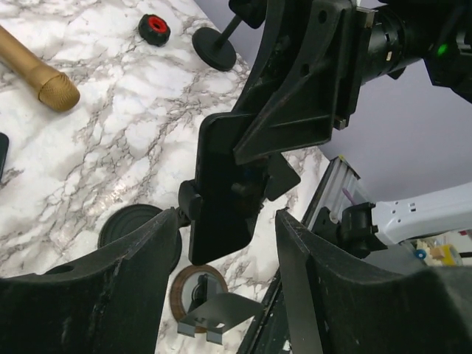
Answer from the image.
How far do the fingertips need to slide left or right to match up with the dark phone at pixel (225,225)?
=> 0.5 centimetres to the left
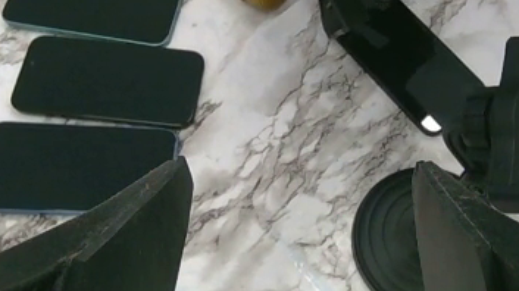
How far do the fingertips need to slide left or right to match up with the black phone at pixel (46,169)?
=> 20.6 centimetres to the left
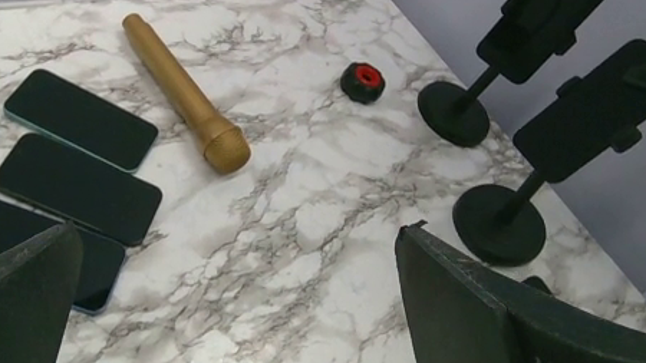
How far do the fingertips need to slide left or right to match up with the dark phone at pixel (48,174)?
=> 19.3 centimetres to the left
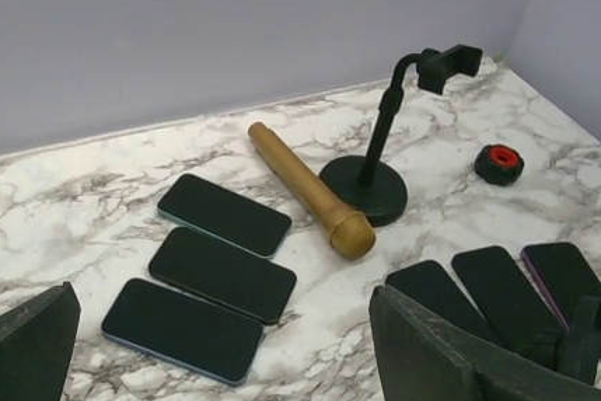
How far do the fingertips need to slide left or right to match up with the golden-brown microphone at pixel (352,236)?
=> 11.9 centimetres to the right
